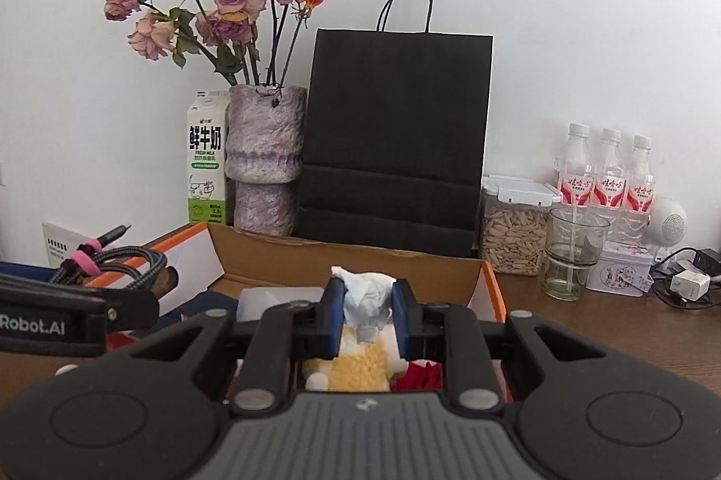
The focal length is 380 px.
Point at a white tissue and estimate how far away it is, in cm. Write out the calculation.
Position in the image: (368, 291)
Endpoints: (355, 329), (363, 272)
Size in pixels = √((363 - 355)² + (329 - 272)²) = 58 px
Real size ≈ 2.1 cm
Distance from the camera = focal length · real size / size in pixels = 380 · 2.1 / 58 = 13.8 cm
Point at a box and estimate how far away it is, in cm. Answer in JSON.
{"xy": [617, 256], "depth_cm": 44.7}
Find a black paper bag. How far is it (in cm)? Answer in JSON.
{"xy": [397, 105], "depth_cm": 50.6}
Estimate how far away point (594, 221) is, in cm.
43.9
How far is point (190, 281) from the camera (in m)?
0.380
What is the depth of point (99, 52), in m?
0.726
